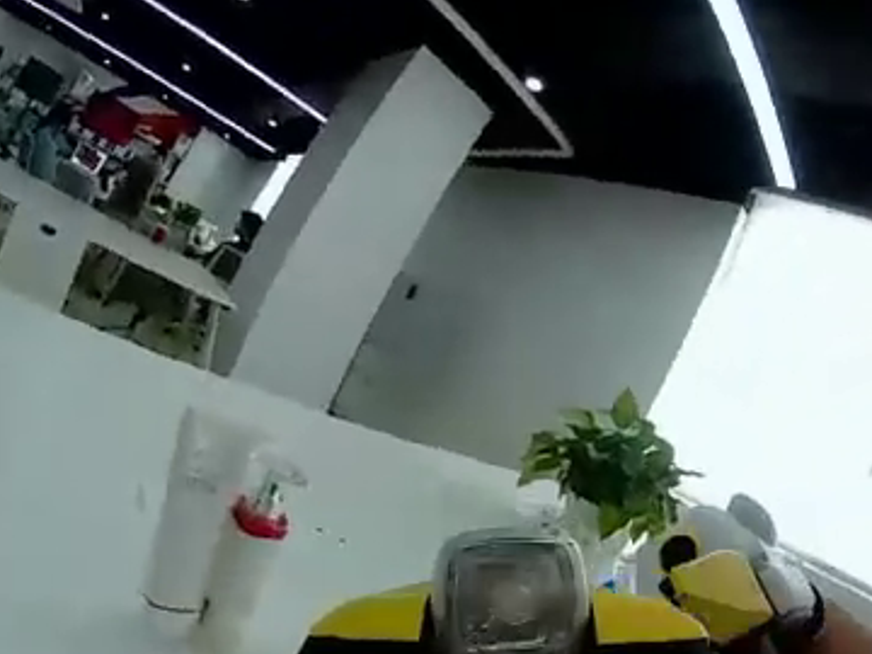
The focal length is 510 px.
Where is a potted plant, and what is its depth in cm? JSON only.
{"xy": [614, 468], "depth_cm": 102.0}
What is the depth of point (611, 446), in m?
1.06
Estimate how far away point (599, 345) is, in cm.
283.5
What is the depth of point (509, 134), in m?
3.54
